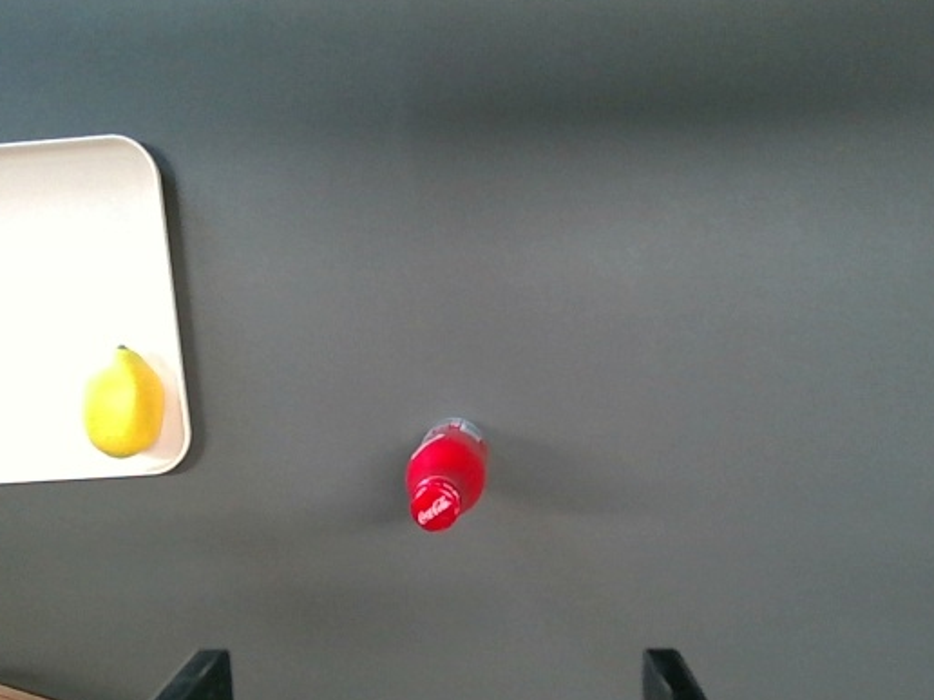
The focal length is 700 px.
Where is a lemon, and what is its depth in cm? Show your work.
Location: (125, 393)
Edge pixels: (93, 444), (155, 373)
Size in the image = √((155 - 93)² + (444 - 373)²) = 94 px
Real size ≈ 7.0 cm
Depth = focal length × real size / size in the image = 700 × 7.0 / 94 = 52.1 cm
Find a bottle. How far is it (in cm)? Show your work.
Location: (447, 465)
Edge pixels: (407, 469), (484, 480)
Size in the image = √((484 - 407)² + (480 - 469)²) = 78 px
Real size ≈ 5.1 cm
Depth = focal length × real size / size in the image = 700 × 5.1 / 78 = 45.8 cm
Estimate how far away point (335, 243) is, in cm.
54.2
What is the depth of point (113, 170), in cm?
53.7
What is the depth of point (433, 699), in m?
0.593
